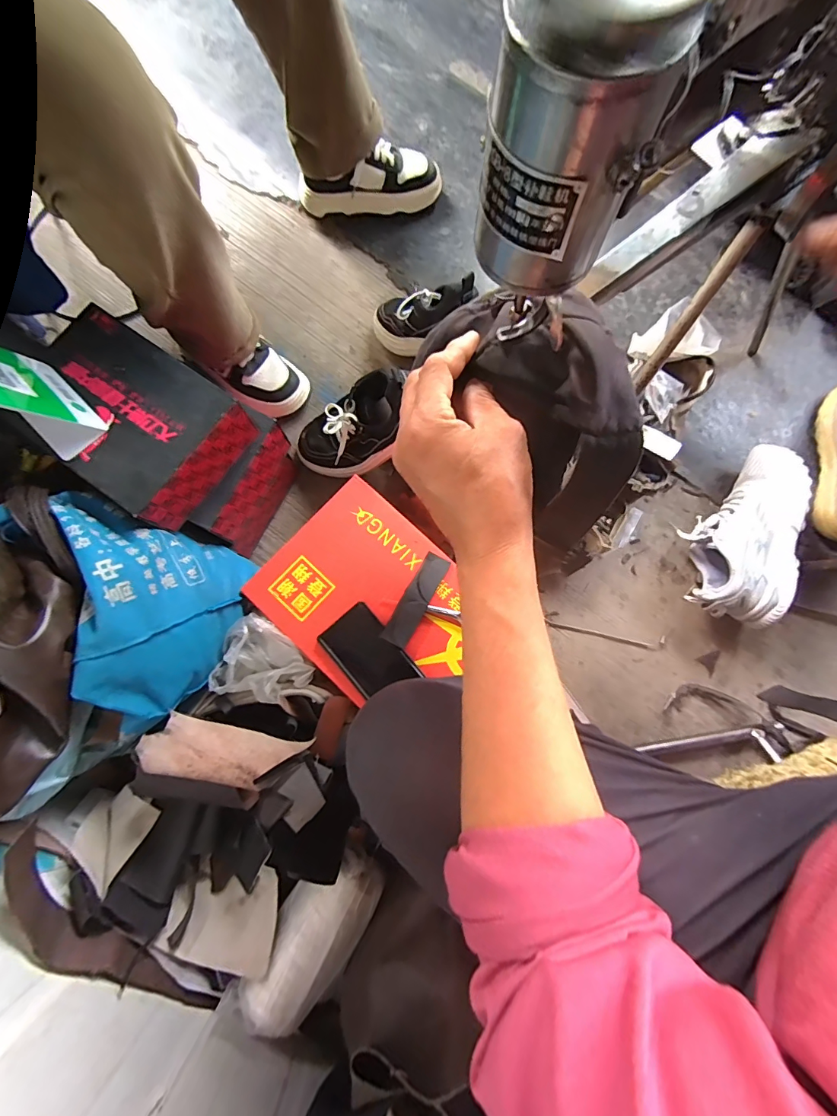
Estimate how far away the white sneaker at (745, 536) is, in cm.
67.1
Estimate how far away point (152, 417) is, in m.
0.473
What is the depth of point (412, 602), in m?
0.564
